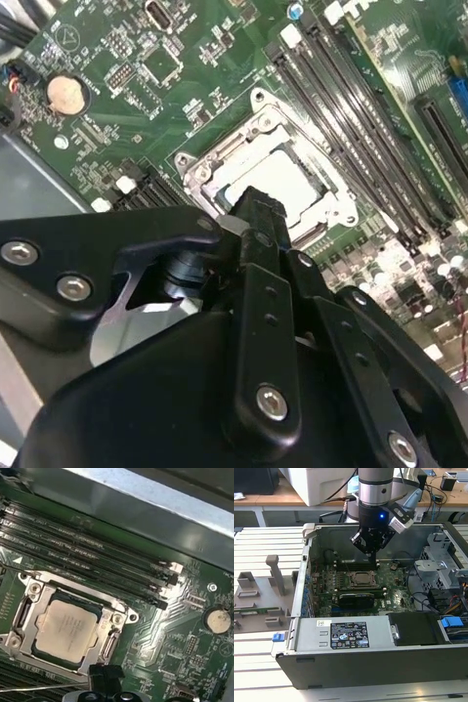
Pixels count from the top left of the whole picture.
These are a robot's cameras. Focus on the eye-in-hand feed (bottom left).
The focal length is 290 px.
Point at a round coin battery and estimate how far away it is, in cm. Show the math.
Position in the image: (218, 619)
Edges: (206, 609), (228, 630)
Size in pixels = √((228 - 206)² + (630 - 609)²) = 30 px
Actual size ≈ 2.4 cm
Depth = focal length · actual size / size in pixels = 290 · 2.4 / 30 = 23.2 cm
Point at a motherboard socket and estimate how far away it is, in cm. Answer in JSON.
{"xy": [64, 627], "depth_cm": 23.0}
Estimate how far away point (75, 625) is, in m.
0.230
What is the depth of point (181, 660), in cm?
24.4
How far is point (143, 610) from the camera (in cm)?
24.0
